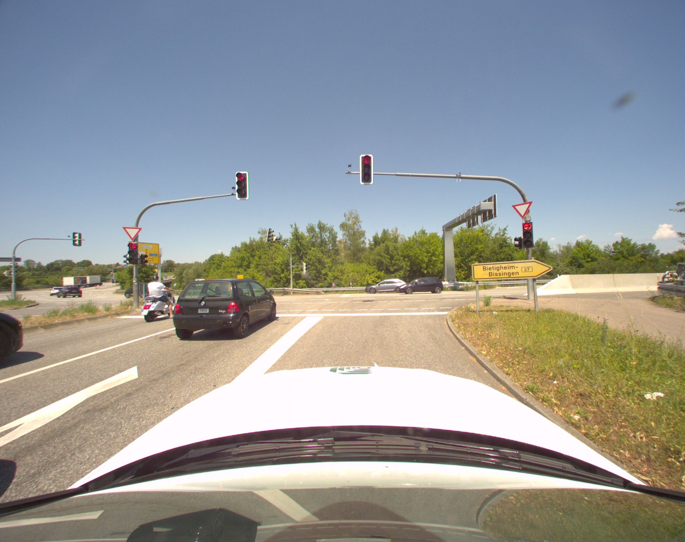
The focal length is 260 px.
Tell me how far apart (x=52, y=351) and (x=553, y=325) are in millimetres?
10386

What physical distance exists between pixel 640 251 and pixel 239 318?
11276 centimetres

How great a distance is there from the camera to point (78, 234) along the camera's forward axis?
1050 inches

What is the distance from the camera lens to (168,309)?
9583 millimetres

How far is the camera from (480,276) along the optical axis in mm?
7937

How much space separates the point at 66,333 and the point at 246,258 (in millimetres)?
41581

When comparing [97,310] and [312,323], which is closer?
[312,323]

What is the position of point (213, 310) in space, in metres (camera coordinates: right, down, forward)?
(-3.12, 0.93, 5.97)

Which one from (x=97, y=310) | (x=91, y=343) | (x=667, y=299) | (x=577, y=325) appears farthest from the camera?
(x=97, y=310)

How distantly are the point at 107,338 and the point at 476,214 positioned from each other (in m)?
26.8

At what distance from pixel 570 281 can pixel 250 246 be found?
156ft

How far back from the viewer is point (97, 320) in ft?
30.4

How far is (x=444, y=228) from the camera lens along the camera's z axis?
31.7 m

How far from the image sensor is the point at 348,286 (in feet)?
114

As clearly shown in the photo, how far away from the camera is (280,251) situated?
41214 mm

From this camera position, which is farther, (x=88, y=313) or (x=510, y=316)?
(x=88, y=313)

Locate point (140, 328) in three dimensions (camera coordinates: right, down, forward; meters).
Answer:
(-6.14, 1.72, 7.63)

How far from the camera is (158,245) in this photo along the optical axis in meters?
44.9

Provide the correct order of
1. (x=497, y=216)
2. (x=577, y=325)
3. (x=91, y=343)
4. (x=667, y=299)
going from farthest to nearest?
(x=497, y=216)
(x=667, y=299)
(x=91, y=343)
(x=577, y=325)

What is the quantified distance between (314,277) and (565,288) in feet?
88.1

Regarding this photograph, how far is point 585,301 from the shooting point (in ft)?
32.4

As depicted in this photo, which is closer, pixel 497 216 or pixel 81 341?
pixel 81 341

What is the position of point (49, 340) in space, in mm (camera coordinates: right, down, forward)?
(-7197, 1689, 6189)
